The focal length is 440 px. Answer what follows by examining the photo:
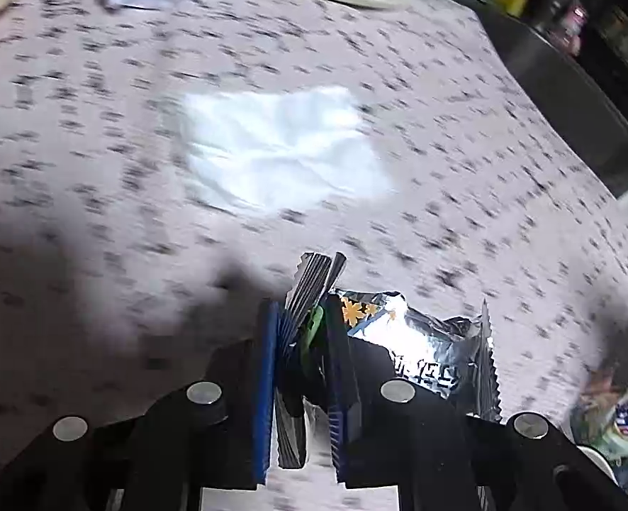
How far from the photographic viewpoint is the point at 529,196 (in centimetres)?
29.9

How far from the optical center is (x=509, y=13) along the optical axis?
1.873 ft

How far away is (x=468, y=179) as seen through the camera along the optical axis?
27.5cm

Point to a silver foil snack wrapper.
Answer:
(427, 352)

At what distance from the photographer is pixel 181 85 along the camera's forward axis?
21.6 centimetres

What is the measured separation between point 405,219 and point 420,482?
0.19 m

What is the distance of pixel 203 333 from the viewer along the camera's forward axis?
16.0cm

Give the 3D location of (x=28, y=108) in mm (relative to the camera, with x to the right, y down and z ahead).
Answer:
(-140, -68, 171)

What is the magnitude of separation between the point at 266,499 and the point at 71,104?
19.6 cm

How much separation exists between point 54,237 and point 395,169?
0.19m

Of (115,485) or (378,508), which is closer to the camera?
(115,485)

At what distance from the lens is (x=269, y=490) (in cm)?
14.0

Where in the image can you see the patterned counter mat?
(11, 172)

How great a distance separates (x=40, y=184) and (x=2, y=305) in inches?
2.24

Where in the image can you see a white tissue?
(281, 148)

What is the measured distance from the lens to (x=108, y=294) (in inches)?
5.94

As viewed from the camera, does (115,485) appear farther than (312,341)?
No

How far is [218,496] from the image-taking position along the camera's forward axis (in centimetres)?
13.2

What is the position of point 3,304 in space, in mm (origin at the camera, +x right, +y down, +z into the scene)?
(-113, 22, 131)

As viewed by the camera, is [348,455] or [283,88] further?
[283,88]
